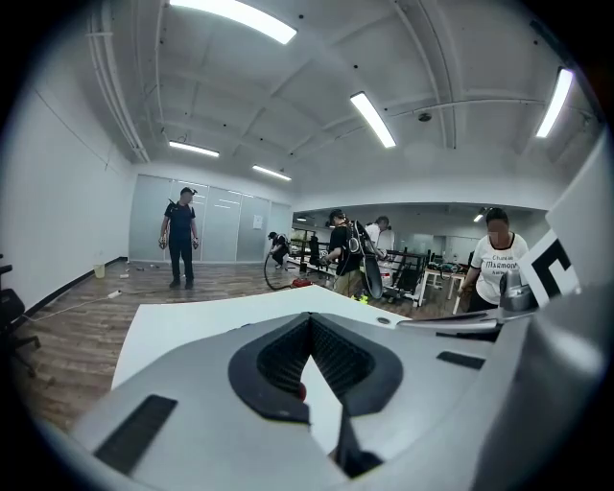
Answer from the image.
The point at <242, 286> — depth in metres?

2.64

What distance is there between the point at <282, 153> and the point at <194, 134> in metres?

2.62

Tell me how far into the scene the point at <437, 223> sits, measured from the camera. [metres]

3.80

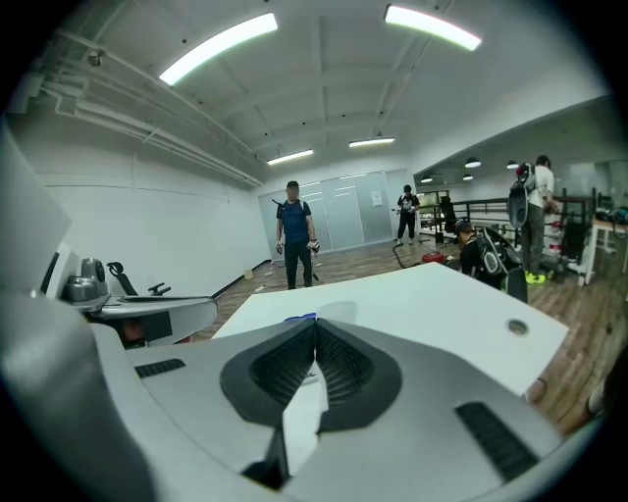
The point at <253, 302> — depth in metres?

0.58

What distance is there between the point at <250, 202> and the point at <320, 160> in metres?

2.69

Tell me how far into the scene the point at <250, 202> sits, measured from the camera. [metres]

4.62

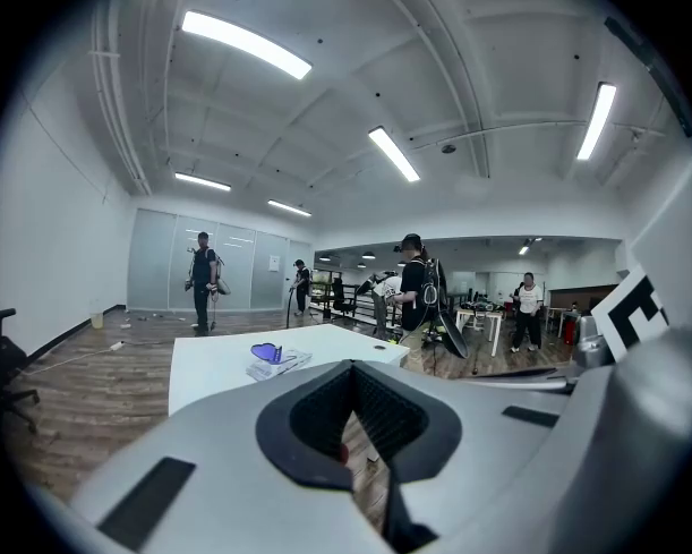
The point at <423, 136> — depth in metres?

2.23

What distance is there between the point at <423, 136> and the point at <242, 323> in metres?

4.92

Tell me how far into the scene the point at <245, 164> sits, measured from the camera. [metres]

3.26

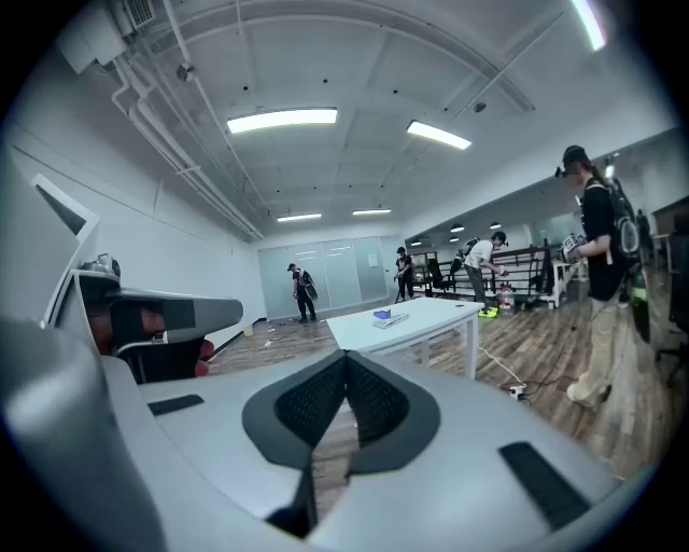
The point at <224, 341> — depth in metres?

2.67

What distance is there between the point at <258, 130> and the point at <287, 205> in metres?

2.77

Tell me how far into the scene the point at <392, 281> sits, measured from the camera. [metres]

5.86

